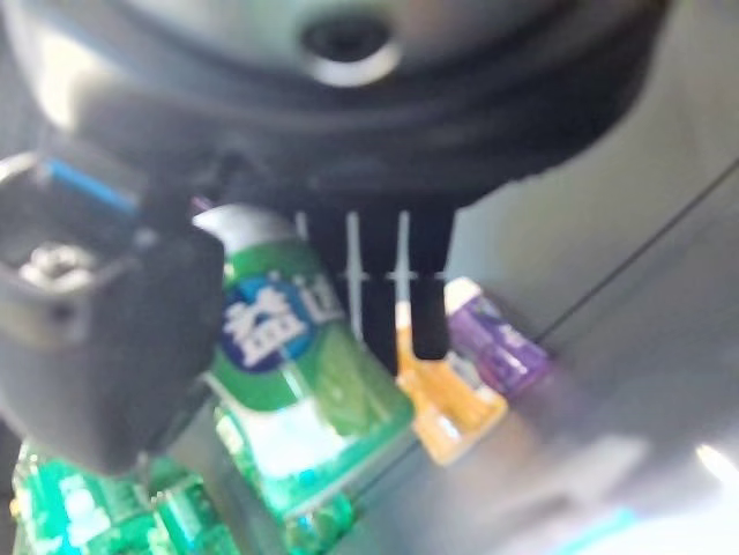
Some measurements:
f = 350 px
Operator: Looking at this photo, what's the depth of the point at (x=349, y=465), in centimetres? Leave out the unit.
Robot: 7.7
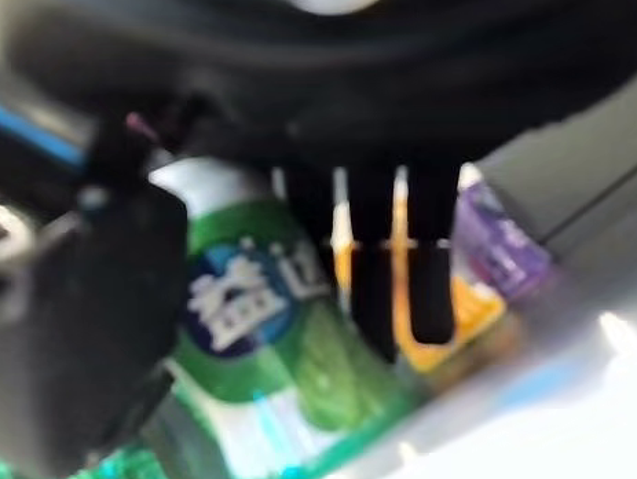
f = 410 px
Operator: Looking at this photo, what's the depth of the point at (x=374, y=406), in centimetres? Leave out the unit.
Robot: 7.5
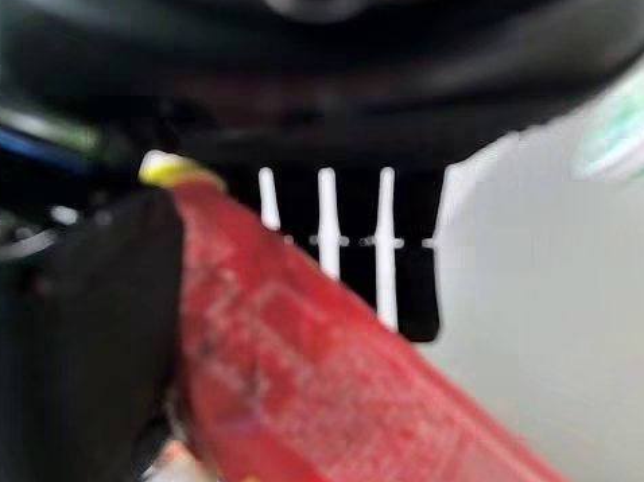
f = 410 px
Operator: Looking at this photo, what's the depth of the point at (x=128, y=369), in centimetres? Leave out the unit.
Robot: 6.2
